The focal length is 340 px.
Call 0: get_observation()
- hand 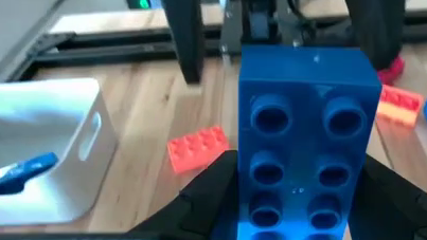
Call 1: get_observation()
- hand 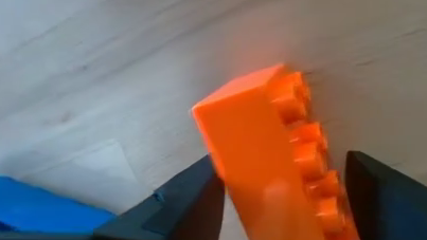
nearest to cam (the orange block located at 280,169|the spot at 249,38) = the orange block located at 280,169
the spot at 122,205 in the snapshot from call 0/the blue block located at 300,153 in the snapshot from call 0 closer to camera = the blue block located at 300,153 in the snapshot from call 0
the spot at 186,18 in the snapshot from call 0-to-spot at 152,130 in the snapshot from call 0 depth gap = 0.316 metres
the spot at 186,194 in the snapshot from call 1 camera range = 0.076 metres
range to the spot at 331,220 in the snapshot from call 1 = 0.079 metres
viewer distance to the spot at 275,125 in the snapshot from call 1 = 0.078 metres
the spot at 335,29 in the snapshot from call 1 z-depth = 0.096 metres
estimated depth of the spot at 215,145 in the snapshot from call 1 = 0.085 metres
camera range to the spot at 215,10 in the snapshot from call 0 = 0.630 metres
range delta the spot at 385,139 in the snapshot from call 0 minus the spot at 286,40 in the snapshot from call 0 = -0.127 metres
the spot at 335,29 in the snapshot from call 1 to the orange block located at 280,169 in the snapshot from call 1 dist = 0.046 metres
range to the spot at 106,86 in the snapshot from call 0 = 0.522 metres
